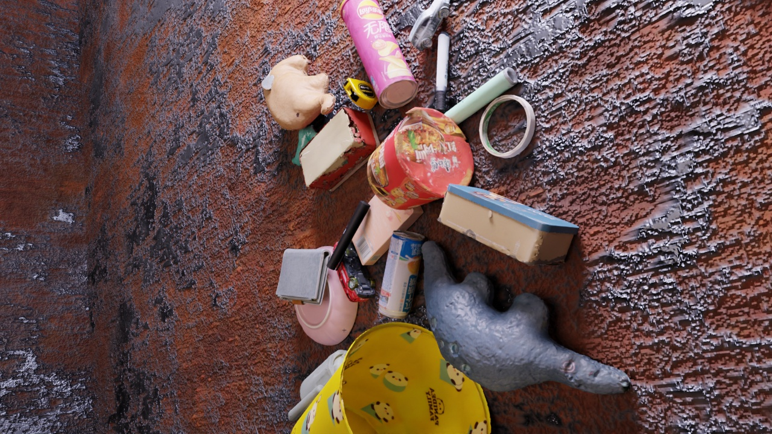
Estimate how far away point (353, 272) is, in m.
0.963
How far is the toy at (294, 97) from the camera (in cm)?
110.3
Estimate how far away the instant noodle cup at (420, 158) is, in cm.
82.4
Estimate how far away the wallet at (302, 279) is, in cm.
104.3
